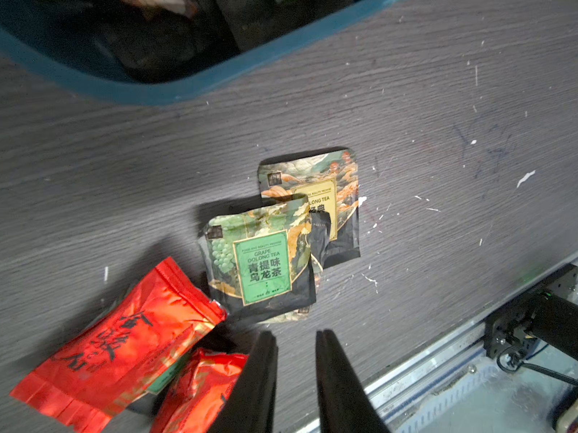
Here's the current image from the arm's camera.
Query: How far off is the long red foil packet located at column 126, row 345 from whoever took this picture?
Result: About 5.6 inches
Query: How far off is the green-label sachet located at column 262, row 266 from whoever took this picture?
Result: About 6.5 inches
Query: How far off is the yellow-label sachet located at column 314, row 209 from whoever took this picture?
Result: About 7.0 inches
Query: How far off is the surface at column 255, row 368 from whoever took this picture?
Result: About 3.1 inches
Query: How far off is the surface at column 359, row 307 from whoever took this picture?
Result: About 9.1 inches
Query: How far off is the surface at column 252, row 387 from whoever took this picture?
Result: About 2.8 inches
